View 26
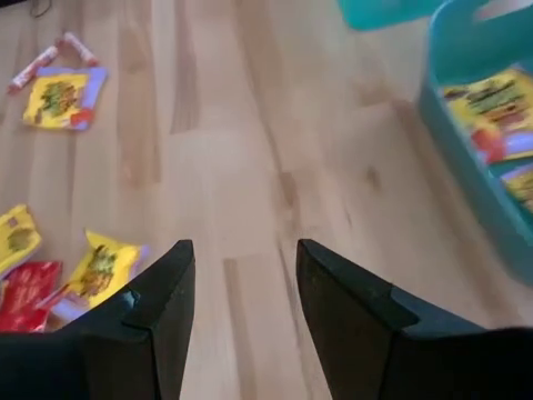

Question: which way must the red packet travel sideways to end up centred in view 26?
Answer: right

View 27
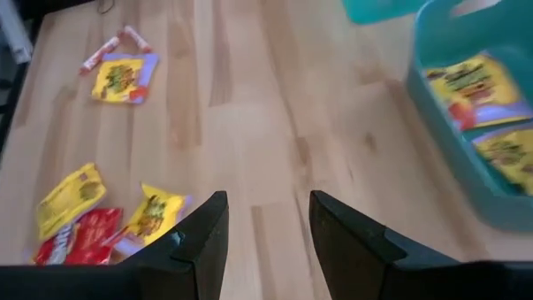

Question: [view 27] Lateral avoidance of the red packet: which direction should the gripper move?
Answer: right

